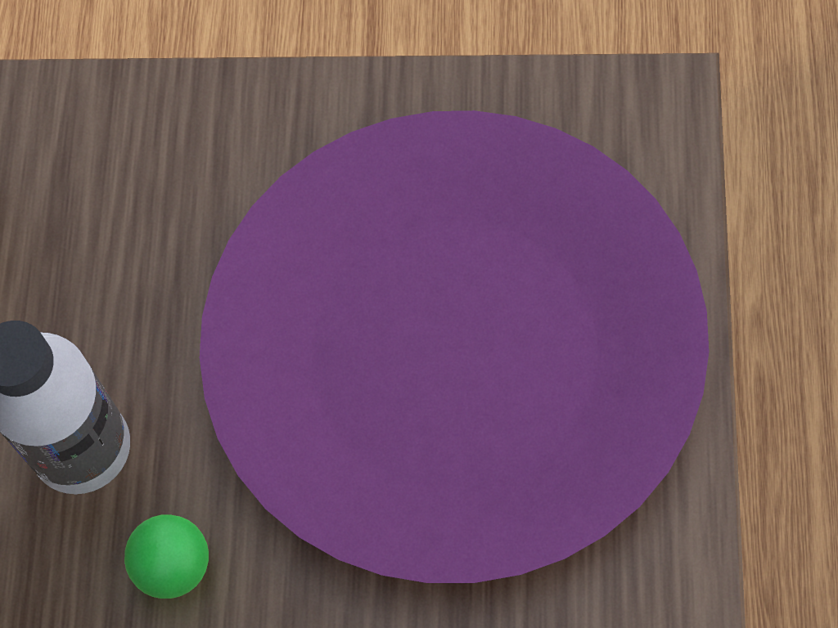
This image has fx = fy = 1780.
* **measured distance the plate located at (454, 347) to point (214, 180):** 157 mm
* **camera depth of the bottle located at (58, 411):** 774 mm
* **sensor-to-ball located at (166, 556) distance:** 804 mm
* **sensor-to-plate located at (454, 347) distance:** 871 mm
